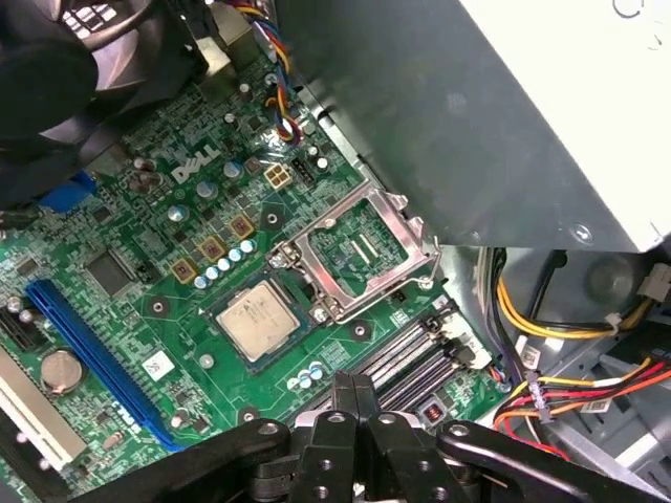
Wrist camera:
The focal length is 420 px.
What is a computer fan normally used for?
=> It moves air to keep the computer's parts cool.
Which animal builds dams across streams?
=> Beavers build dams across streams using branches and mud.
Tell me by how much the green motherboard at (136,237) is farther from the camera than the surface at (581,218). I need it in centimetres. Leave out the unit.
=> 12.4
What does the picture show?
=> A black gripper is reaching over the inside of an open desktop computer, with a green circuit board, an exposed processor, a fan and coloured cables.
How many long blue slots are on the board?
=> Just one.
